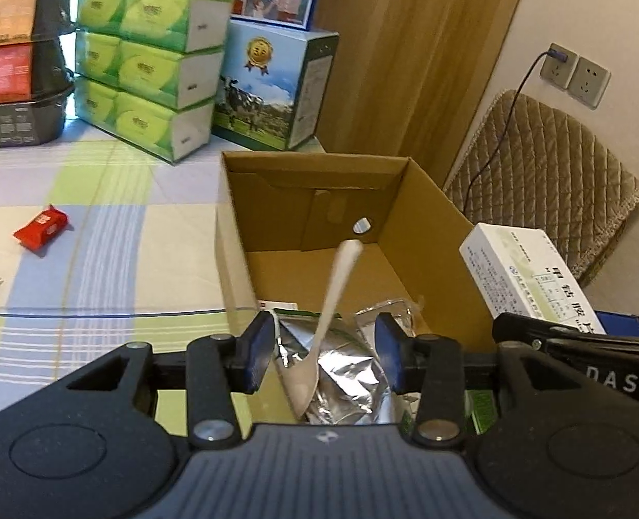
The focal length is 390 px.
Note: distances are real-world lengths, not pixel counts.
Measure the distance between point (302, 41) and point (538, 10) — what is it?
0.609 m

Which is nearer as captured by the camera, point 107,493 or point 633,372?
point 107,493

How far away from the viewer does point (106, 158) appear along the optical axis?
49.6cm

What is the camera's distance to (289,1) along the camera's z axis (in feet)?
1.548

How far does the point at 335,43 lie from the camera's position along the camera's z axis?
1.806 ft

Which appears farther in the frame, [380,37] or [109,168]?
[380,37]

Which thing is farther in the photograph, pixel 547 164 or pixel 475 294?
pixel 547 164

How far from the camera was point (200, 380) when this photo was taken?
8.0 centimetres

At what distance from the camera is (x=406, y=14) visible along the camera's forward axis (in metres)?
0.635

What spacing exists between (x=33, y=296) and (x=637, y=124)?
0.939 meters

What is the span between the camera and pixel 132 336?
319mm

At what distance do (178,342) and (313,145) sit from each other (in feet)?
1.460

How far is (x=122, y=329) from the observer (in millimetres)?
321

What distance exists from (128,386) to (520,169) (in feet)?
2.683

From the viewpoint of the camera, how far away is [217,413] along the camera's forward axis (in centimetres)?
6.8

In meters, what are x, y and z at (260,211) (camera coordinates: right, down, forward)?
(-0.061, -0.049, 0.393)

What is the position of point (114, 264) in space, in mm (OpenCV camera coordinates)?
(-219, 9, 370)
